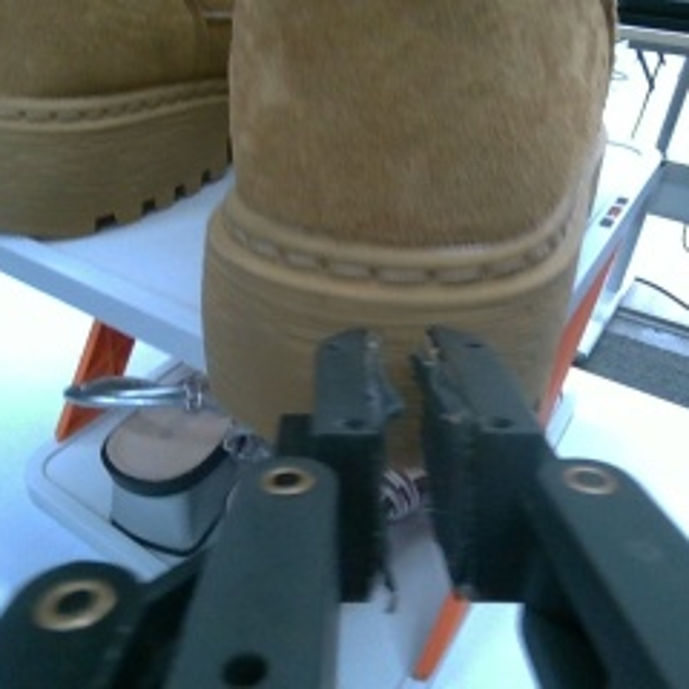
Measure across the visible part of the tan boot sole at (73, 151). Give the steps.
True span ≈ 4.5 cm
Endpoints: (72, 234), (75, 99)
Apparent span = √((75 - 72)² + (234 - 99)²) = 135 px
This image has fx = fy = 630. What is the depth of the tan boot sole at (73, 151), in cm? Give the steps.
Distance = focal length · true span / apparent span = 630 · 4.5 / 135 = 21.0 cm
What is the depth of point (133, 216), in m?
0.233
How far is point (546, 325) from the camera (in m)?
0.135
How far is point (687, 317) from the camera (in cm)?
166.5
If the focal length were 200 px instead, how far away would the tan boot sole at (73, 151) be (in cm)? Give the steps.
Distance = focal length · true span / apparent span = 200 · 4.5 / 135 = 6.7 cm
